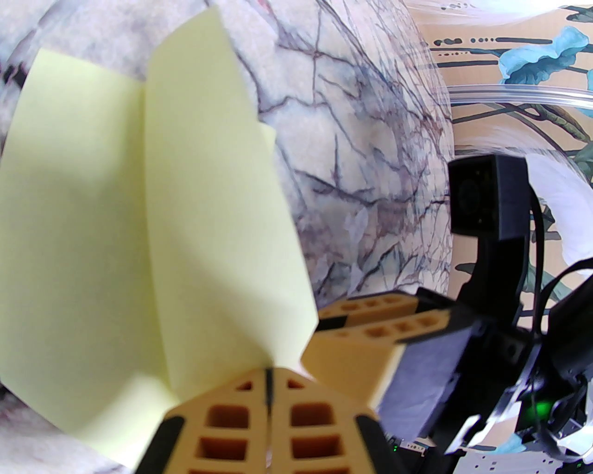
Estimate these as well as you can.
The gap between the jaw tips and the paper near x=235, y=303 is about 2.9 cm.
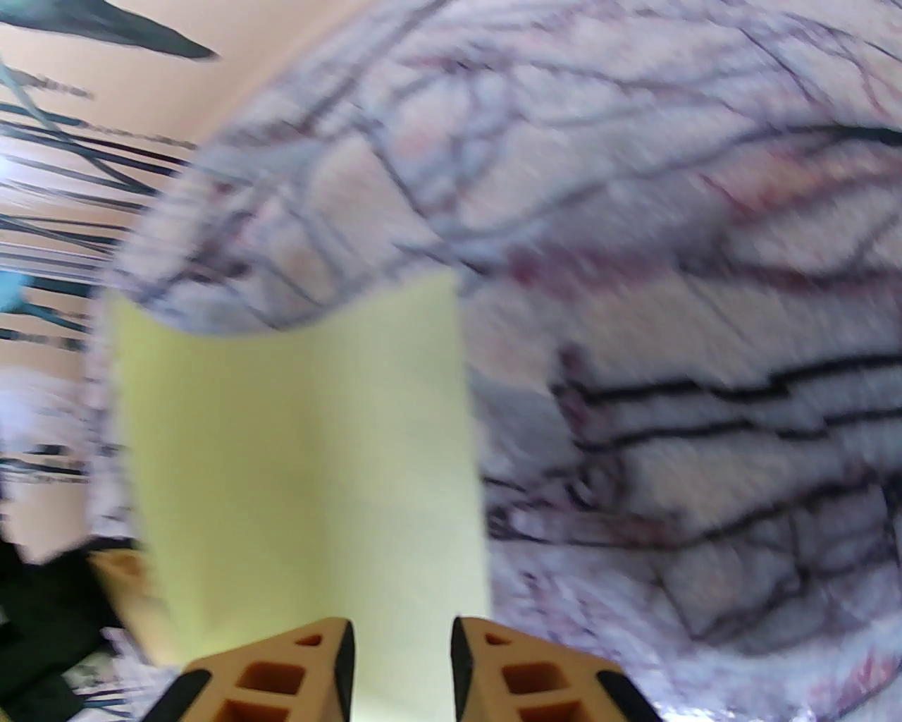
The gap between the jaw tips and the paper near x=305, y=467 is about 10.5 cm.
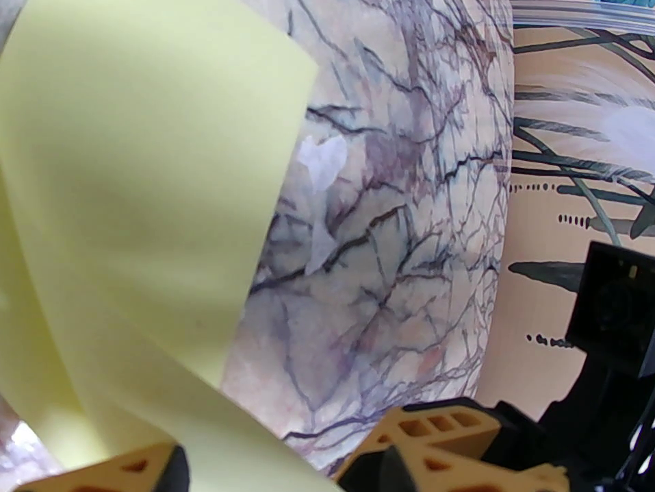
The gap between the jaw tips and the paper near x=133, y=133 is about 8.2 cm.
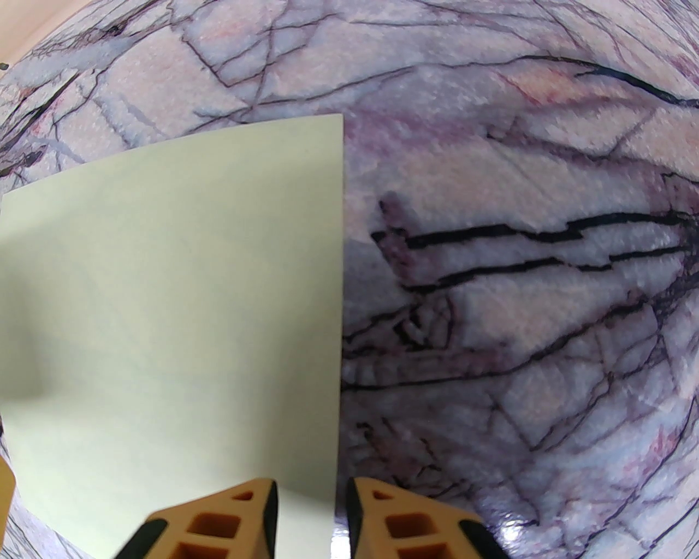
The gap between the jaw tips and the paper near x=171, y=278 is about 7.3 cm.
